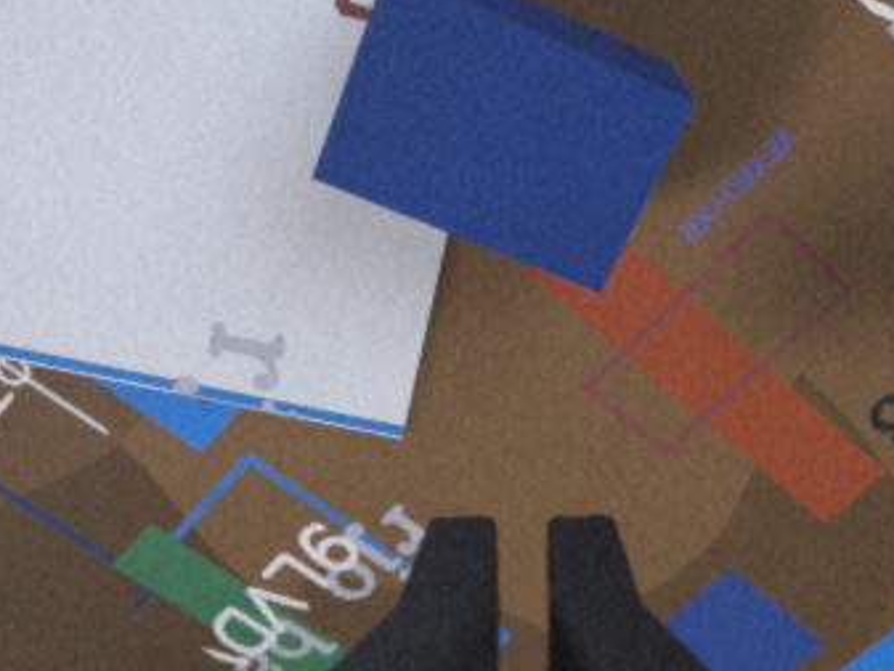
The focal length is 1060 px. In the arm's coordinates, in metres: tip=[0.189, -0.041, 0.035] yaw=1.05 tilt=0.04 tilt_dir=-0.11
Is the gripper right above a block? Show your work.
Block: pixel (502, 120)
Where the gripper would land: (522, 389)
Gap right in the image ≈ -0.002 m
Gap up in the image ≈ 0.053 m
Image right, in the arm's axes = (cos(yaw), sin(yaw)) = (cos(1.05), sin(1.05)) = (0.498, 0.867)
Image up, in the arm's axes = (-sin(yaw), cos(yaw)) = (-0.867, 0.498)
Move = gap right × image right + gap up × image up = -0.002 × (0.498, 0.867) + 0.053 × (-0.867, 0.498) = (-0.047, 0.025) m
Goal = tip + move = (0.189, -0.041) + (-0.047, 0.025) = (0.142, -0.016) m
Distance to move = √((-0.047)² + 0.025²) = 0.053 m
Lined up (within 0.02 m)? 0.053 ≥ 0.02, so no
